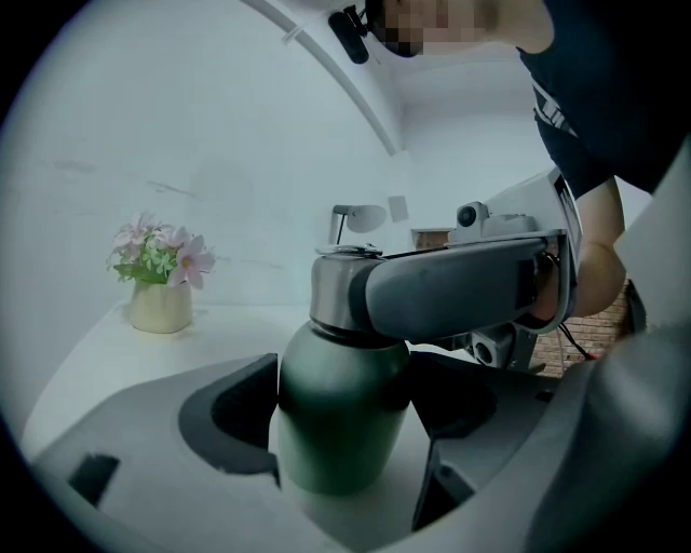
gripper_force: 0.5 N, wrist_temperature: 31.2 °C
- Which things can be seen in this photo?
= In view are a pot of flowers, a white table, a rounded green object, grey gripper parts, a lamp-like object and a person in a dark top.
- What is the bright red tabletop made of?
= The tabletop is white rather than bright red, and its material can't be told for certain from the photo.
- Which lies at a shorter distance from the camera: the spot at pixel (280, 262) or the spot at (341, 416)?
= spot at (341, 416)
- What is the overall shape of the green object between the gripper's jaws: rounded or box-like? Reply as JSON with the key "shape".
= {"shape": "rounded"}
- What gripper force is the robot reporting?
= The robot reports a gripper force of 0.5 N.
